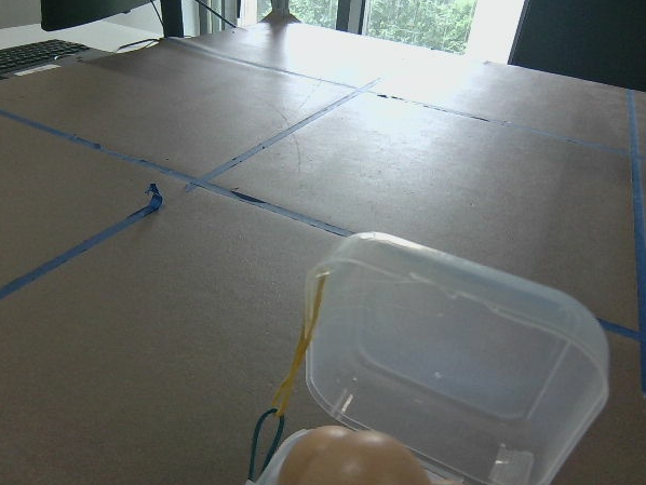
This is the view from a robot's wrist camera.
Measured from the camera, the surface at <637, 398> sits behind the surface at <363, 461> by 16.3 cm.
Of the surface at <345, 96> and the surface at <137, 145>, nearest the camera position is the surface at <137, 145>.
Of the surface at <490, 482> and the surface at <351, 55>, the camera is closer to the surface at <490, 482>.
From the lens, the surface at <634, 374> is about 33.0 cm away.
